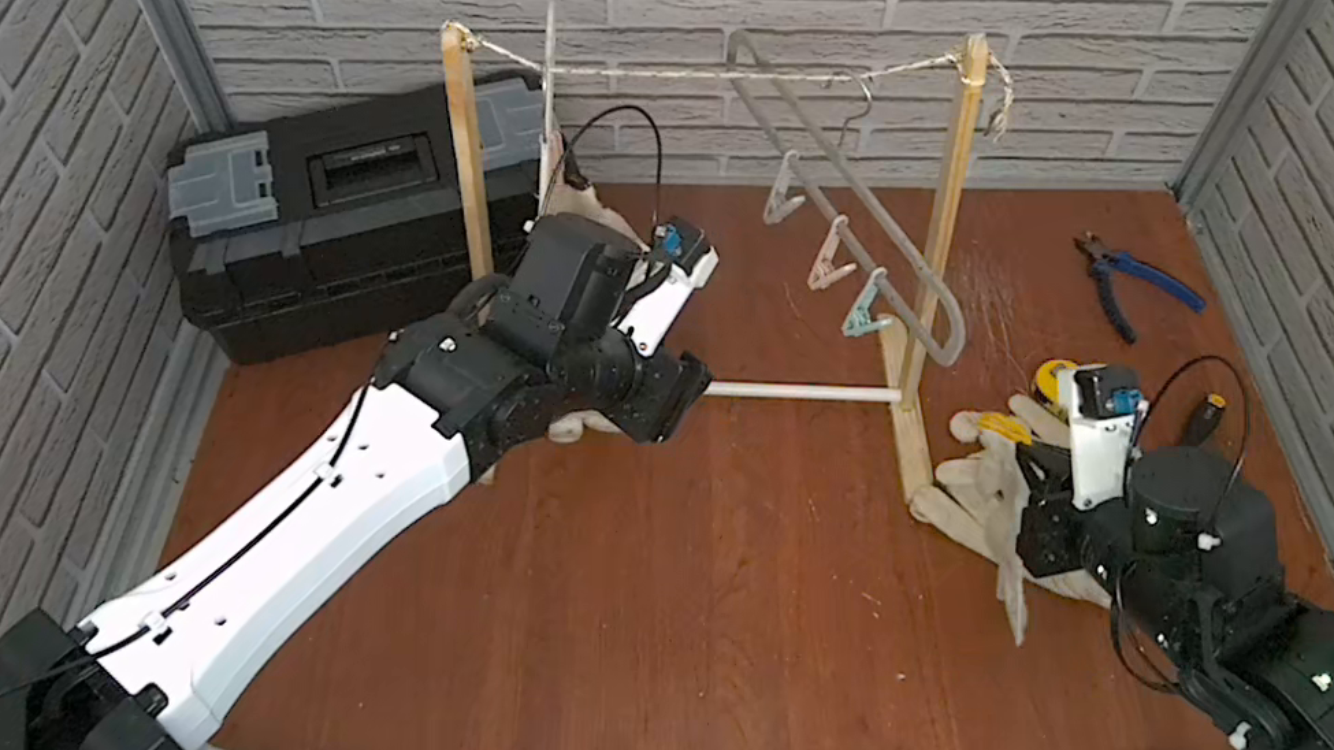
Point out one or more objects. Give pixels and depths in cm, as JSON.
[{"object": "blue handled pliers", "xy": [1103, 263], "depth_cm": 114.0}]
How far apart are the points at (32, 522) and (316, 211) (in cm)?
36.3
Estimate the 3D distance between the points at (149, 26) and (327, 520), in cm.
79.6
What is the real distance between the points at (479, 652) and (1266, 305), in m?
0.927
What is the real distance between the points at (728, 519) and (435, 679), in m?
0.299
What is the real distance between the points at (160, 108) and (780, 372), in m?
0.732
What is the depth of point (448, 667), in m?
0.860
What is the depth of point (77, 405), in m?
0.922
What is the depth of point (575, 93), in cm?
117.4
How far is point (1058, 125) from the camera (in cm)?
120.4
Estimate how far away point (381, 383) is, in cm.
52.0
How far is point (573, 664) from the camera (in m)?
0.866
